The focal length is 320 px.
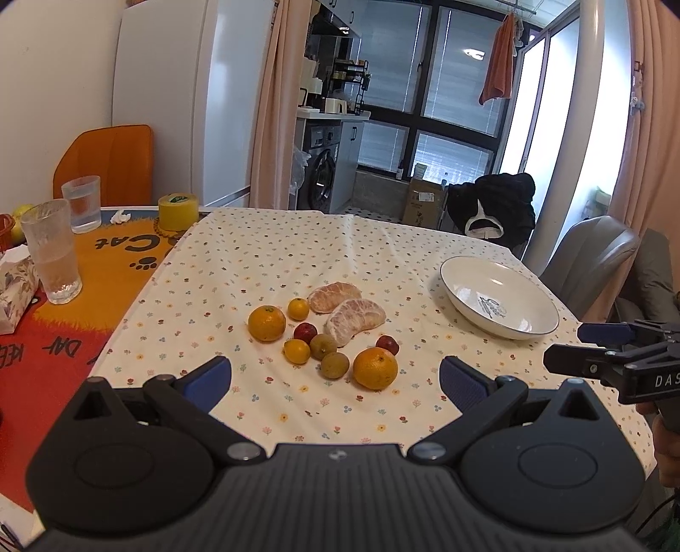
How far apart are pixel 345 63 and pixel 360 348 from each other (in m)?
2.925

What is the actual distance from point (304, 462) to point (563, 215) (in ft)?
5.101

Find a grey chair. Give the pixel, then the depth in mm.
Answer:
(591, 259), 971 mm

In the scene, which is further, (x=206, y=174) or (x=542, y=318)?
(x=206, y=174)

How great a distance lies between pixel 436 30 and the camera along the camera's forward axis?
6.729 ft

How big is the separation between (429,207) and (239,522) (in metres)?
2.685

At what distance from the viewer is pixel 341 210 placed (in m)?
2.750

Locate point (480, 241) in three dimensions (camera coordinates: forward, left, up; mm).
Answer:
(711, -346, 104)

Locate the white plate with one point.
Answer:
(531, 331)

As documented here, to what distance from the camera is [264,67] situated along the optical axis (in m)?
1.029

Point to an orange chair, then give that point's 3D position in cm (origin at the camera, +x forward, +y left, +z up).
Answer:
[106, 164], at (85.7, 83.4, 43.5)

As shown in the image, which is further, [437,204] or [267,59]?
[437,204]

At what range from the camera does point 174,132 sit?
2.907 feet

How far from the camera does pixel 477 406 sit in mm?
75

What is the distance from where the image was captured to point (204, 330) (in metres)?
0.321

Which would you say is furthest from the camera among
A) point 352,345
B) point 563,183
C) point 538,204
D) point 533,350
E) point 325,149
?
point 325,149

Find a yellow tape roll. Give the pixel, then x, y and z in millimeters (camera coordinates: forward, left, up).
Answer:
[177, 211], at (504, 285, 130)

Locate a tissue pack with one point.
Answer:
[15,289]

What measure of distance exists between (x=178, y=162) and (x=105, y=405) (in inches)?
43.07

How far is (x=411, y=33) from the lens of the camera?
2.172 m

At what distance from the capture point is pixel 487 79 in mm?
1757

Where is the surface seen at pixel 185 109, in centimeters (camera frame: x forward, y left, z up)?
(84.0, 50.4, 57.9)
